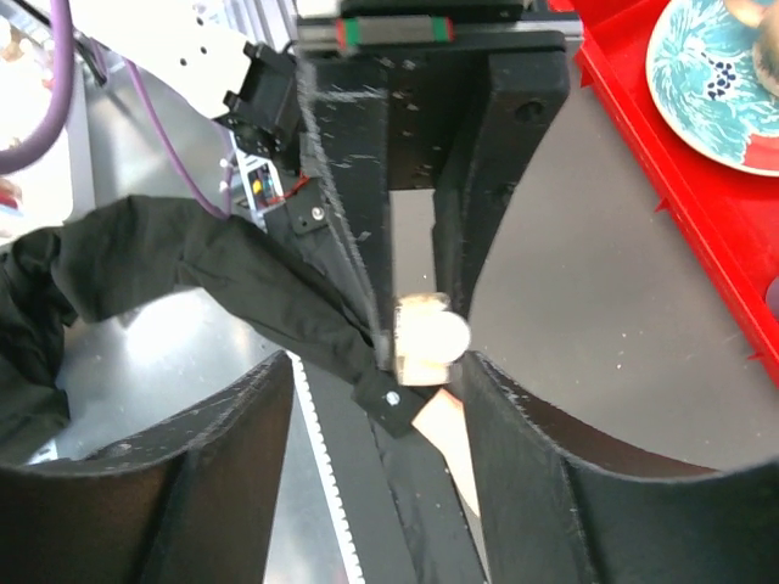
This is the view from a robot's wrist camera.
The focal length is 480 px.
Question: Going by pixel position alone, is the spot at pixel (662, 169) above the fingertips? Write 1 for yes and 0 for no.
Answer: 1

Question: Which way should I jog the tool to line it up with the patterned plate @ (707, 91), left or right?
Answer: right

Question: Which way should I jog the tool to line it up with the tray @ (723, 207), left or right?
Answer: right

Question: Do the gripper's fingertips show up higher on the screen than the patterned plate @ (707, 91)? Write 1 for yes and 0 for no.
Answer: 0

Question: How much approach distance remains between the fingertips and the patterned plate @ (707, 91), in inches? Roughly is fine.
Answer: 13

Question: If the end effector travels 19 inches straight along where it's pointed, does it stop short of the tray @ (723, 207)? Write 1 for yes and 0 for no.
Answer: 0

